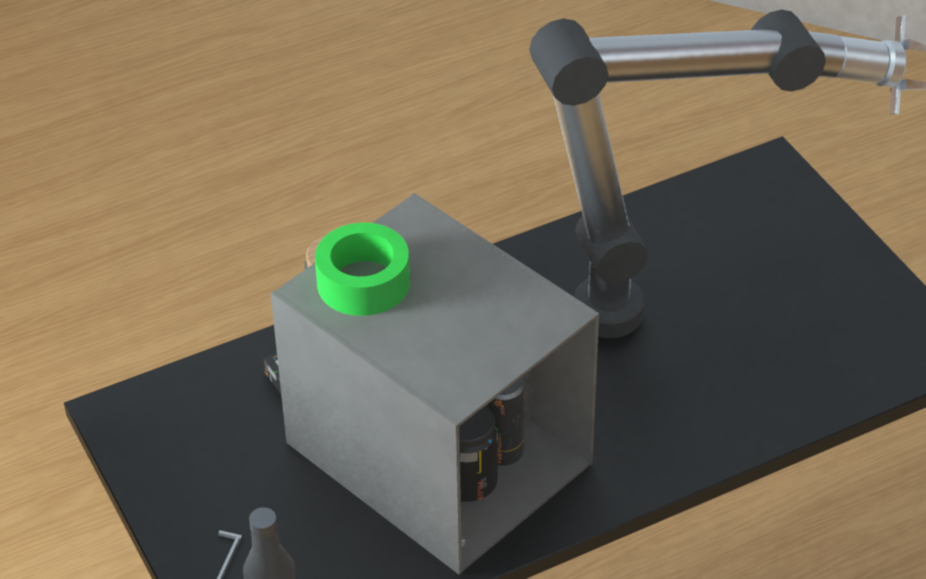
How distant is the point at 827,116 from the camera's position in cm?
469.7

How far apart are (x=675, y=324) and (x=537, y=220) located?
150.7 cm

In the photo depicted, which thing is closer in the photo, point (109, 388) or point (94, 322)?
point (109, 388)

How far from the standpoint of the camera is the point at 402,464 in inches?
104.06

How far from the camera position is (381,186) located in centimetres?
455.9

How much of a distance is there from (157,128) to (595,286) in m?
1.98

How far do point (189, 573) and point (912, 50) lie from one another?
115.4 centimetres

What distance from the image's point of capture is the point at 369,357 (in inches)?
101.37

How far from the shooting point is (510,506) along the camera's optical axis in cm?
276.0

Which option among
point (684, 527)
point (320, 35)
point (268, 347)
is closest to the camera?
point (268, 347)

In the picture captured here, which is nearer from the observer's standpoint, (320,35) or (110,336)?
(110,336)

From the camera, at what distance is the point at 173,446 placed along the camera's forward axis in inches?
112.02

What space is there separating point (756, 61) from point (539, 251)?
48.1 centimetres

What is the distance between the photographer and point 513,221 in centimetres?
447.9

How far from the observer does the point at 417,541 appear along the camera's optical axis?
272.5 centimetres

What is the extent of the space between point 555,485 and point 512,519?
0.08 meters

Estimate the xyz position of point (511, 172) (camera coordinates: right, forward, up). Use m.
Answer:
(0.102, 4.584, 0.245)

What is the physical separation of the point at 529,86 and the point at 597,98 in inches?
82.58

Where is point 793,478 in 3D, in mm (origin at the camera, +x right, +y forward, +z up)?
(602, 3984, -345)

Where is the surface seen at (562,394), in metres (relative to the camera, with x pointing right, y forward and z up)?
(0.126, 2.768, -0.132)

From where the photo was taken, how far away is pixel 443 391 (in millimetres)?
2535

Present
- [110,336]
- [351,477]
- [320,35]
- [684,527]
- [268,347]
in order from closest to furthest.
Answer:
[351,477]
[268,347]
[684,527]
[110,336]
[320,35]
